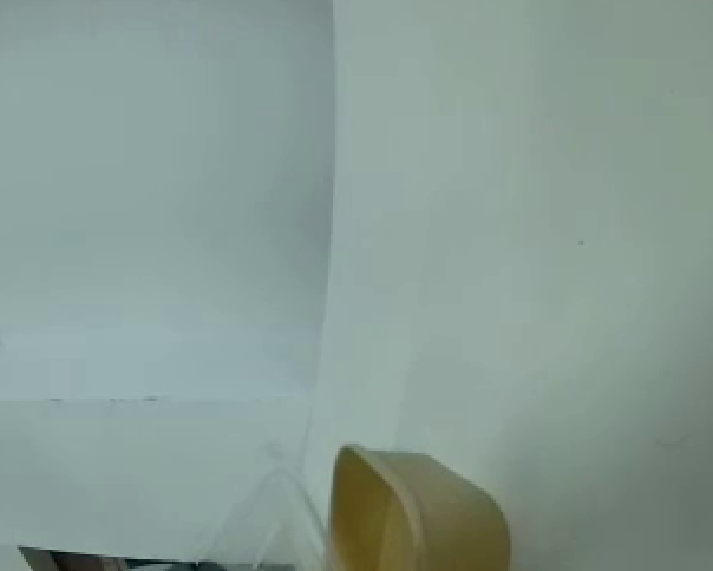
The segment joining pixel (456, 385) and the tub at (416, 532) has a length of 3.3 inches.
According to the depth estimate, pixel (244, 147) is 19.9 inches from the camera.
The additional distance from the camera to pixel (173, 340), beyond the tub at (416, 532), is 16.4 inches.
